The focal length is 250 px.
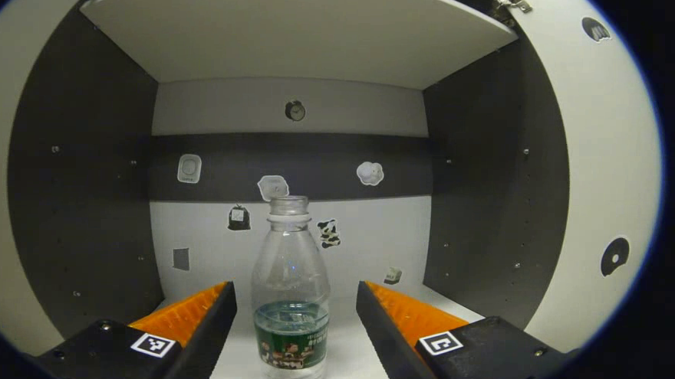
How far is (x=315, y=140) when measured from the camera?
1.225 feet

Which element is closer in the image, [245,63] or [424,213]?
[245,63]

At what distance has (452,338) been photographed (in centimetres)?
7.4

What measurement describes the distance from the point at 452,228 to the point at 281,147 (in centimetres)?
31.9

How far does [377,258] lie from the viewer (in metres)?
0.42

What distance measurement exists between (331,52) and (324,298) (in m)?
0.33

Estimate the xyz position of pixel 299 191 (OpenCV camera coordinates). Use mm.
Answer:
(-57, 3, 367)

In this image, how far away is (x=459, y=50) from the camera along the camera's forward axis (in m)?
0.26

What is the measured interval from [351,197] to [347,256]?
0.11 m

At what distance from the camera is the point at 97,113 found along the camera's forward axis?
152mm

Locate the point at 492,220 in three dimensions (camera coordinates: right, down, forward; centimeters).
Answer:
(22.2, 5.2, 29.7)

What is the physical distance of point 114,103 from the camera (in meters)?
0.18

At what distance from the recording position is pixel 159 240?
30.2cm

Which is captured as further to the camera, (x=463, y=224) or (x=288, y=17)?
(x=463, y=224)

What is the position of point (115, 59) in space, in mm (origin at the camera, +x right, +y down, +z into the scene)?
(-250, -174, 155)

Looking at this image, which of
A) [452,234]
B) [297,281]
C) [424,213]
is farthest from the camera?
[424,213]

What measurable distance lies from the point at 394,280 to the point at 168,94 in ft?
1.80

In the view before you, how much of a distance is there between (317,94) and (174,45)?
0.785ft

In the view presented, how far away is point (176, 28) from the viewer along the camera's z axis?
0.554 feet

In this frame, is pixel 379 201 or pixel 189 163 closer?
pixel 189 163

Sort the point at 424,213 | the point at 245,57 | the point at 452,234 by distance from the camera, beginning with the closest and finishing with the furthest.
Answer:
the point at 245,57, the point at 452,234, the point at 424,213

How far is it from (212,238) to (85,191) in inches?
8.27

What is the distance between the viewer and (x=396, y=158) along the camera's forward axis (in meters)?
0.42
